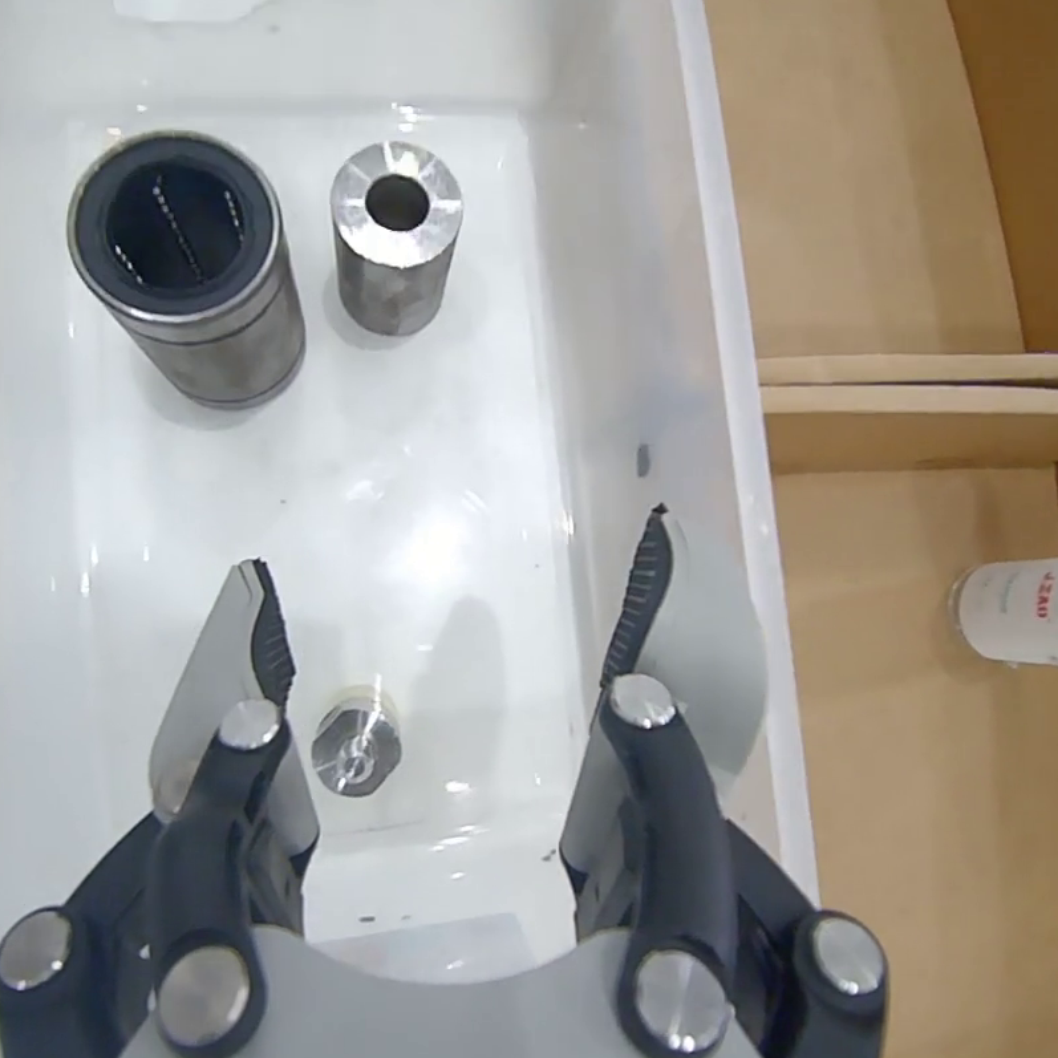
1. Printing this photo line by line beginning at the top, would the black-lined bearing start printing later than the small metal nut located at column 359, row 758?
no
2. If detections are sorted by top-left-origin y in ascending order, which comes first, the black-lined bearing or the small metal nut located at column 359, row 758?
the black-lined bearing
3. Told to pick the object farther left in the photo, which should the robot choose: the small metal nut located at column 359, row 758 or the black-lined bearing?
the black-lined bearing
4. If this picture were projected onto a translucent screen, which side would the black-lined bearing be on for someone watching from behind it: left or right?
right
